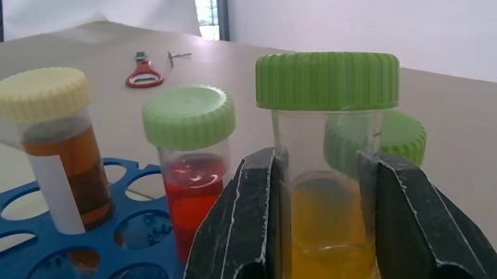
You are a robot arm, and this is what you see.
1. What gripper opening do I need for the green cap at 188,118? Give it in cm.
3.3 centimeters
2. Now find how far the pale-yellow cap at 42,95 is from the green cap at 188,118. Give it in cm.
6.1 centimeters
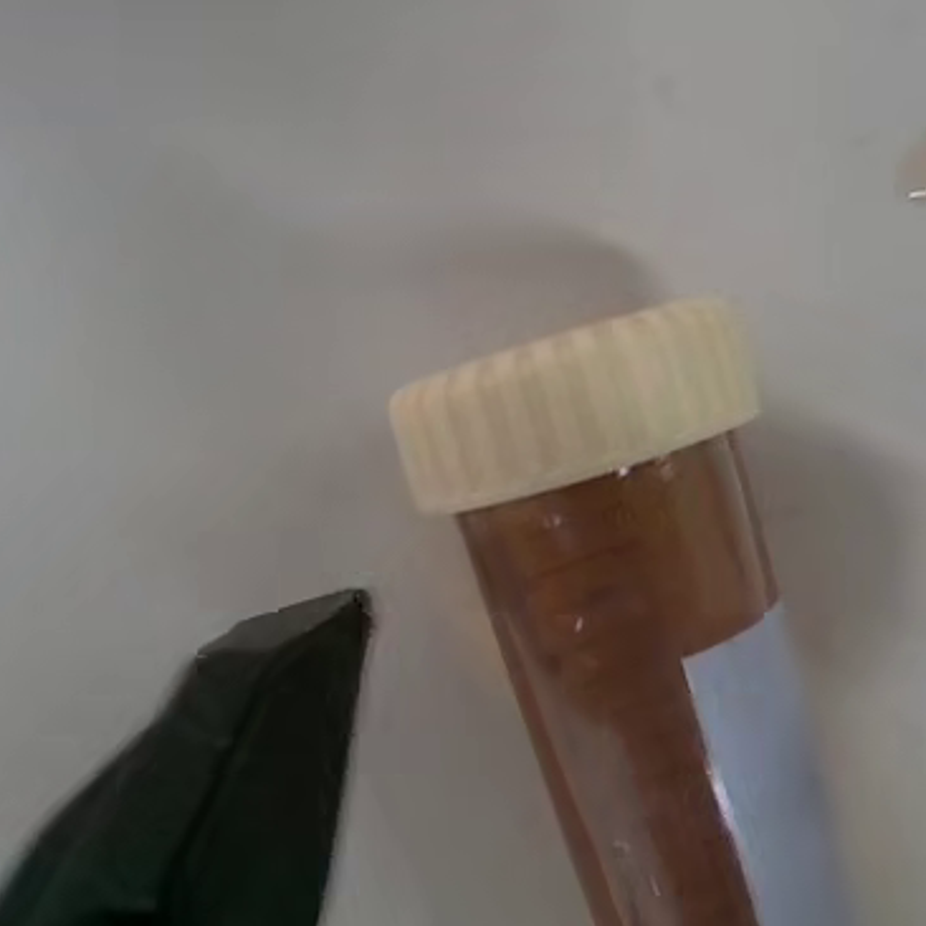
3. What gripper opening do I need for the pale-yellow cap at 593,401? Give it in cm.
1.4 centimeters
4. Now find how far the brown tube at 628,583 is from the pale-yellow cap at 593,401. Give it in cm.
1.8 centimeters
